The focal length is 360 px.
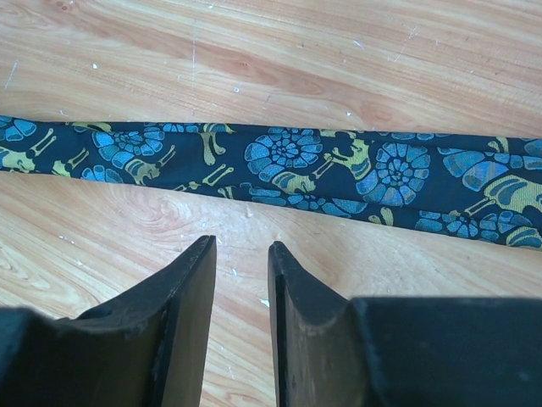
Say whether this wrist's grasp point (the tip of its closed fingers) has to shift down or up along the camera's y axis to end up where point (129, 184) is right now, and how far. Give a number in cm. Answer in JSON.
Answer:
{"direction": "up", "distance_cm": 2.9}

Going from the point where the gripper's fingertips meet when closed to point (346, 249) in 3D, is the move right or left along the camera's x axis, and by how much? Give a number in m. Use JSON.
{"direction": "right", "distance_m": 0.055}

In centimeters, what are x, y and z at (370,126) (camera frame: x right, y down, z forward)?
(5.6, -4.3, 20.6)

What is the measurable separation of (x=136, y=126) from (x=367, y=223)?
0.15 meters

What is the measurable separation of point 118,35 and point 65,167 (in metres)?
0.10

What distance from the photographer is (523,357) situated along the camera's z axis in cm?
3.1

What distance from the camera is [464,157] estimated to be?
0.18 metres

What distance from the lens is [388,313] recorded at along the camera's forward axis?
0.110ft

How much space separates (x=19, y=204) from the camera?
25.3 centimetres

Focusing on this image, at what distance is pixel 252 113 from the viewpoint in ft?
0.72

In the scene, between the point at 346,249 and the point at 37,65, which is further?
the point at 37,65

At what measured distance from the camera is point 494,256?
19.4 centimetres

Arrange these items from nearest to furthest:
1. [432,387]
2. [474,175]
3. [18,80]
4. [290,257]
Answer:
[432,387] → [290,257] → [474,175] → [18,80]

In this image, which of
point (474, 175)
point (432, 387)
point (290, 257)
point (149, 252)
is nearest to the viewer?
point (432, 387)

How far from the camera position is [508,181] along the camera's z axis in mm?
180

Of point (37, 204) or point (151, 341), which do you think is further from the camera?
point (37, 204)

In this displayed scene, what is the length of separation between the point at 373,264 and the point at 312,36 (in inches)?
5.37

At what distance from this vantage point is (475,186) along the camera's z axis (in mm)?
183

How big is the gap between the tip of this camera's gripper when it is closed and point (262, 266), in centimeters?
7.2

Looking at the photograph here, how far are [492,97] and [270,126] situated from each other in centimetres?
11.9

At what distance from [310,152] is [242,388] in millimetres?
147

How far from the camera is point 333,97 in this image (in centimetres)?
21.0

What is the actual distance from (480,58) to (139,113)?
0.664 feet

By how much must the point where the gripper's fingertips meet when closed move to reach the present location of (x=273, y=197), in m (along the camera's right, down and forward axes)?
(0.014, -0.021, 0.058)

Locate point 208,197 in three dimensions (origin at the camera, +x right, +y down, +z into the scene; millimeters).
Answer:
(-39, -4, 225)

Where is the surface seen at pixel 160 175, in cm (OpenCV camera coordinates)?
(-6.8, -1.7, 21.9)
